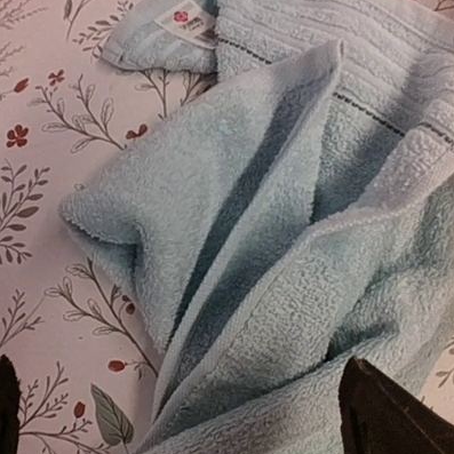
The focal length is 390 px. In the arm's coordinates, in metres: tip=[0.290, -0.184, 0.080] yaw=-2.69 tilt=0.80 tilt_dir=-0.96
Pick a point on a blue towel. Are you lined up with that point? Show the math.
Blue towel: pixel (279, 288)
Spot straight below the gripper: (196, 369)
Error right in the picture: about 0.029 m
Error up in the picture: about 0.027 m
Picture right, in the arm's axes = (cos(yaw), sin(yaw)) = (cos(-2.69), sin(-2.69)) = (-0.900, -0.436)
Picture up, in the arm's axes = (-sin(yaw), cos(yaw)) = (0.436, -0.900)
Move = error right * picture right + error up * picture up = 0.029 * (-0.900, -0.436) + 0.027 * (0.436, -0.900) = (-0.014, -0.037) m
Target = tip + move = (0.290, -0.184) + (-0.014, -0.037) = (0.276, -0.221) m
Distance to move = sqrt((-0.014)^2 + (-0.037)^2) = 0.040 m
Lined up (within 0.02 m)? 0.040 >= 0.02, so no
